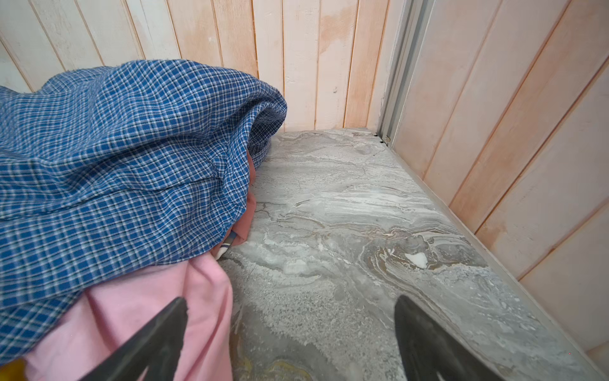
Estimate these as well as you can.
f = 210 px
Would pulling the fabric seen at <125, 146> to the right bring it closer to the centre of the photo?
1: no
2: yes
2
Suppose the planner flips the frame vertically. Which side, left or right, holds the fabric seen at <125, 146>?
1: right
2: left
2
